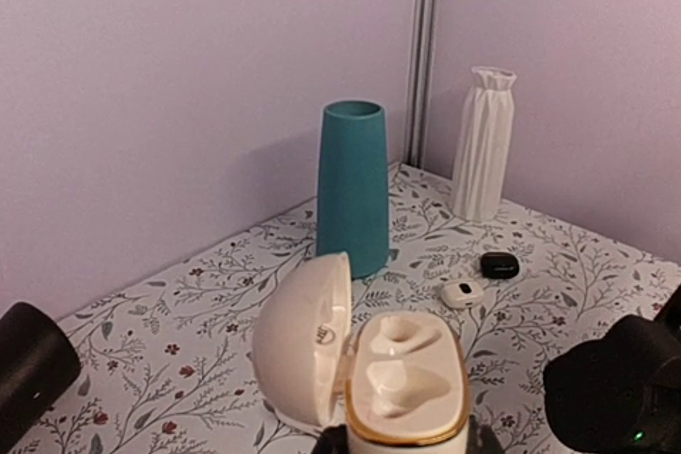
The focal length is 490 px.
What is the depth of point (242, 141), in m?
0.648
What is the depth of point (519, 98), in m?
0.840
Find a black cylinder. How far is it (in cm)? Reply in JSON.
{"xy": [26, 363], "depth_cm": 32.6}
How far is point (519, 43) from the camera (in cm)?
80.5
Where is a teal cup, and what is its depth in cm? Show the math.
Location: (354, 211)
Edges: (352, 101), (352, 276)
Size in pixels = 276 - 101 = 175 px
True size ≈ 22.0 cm
Distance = focal length * true size / size in pixels = 490 * 22.0 / 175 = 61.6 cm
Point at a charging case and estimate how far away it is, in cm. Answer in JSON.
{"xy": [395, 372], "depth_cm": 8.3}
